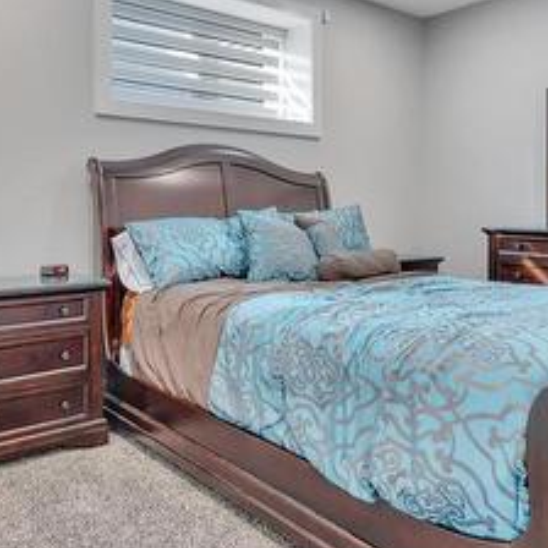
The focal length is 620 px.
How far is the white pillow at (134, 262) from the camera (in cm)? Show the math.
Opposite edges: (115, 234), (142, 293)
True span ≈ 33.2 cm
Span in pixels = √((142 - 115)² + (293 - 234)²) = 65 px
Distance = focal length × true span / span in pixels = 620 × 33.2 / 65 = 316.7 cm
